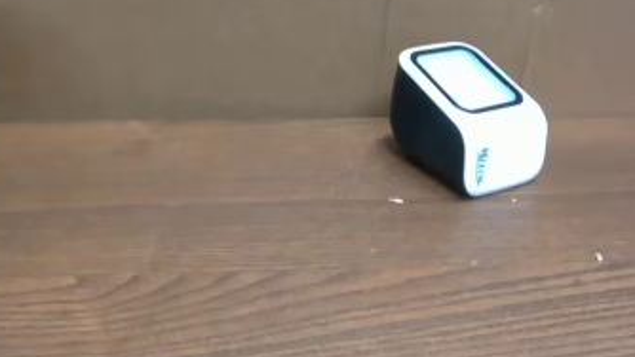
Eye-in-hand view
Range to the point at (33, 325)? around 340mm
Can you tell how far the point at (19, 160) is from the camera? around 515mm
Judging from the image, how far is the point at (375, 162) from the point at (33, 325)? around 316mm
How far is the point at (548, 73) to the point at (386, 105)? around 166mm
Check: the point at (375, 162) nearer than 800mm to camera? yes
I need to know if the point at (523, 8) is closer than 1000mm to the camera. yes
